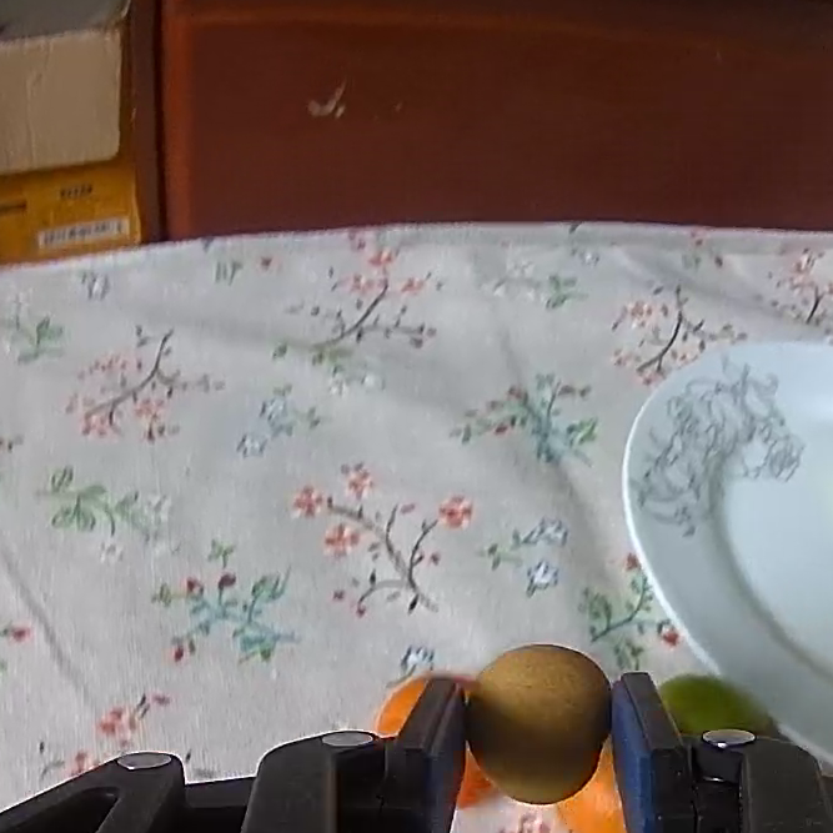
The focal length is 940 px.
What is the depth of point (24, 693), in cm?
21.5
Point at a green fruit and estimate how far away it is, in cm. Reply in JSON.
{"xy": [704, 704], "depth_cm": 22.7}
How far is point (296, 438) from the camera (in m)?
0.303
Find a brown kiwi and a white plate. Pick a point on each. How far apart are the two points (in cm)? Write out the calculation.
Brown kiwi: at (537, 723), depth ≈ 14.5 cm
White plate: at (744, 536), depth ≈ 29.9 cm
Offset in the image plane ≈ 6.9 cm
Depth offset = 29.9 - 14.5 = 15.4 cm
Straight-line distance = sqrt(offset in the image plane^2 + depth offset^2) = sqrt(6.9^2 + 15.4^2) = 16.9 cm
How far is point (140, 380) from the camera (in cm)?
30.9
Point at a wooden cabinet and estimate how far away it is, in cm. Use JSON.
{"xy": [606, 99], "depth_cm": 36.1}
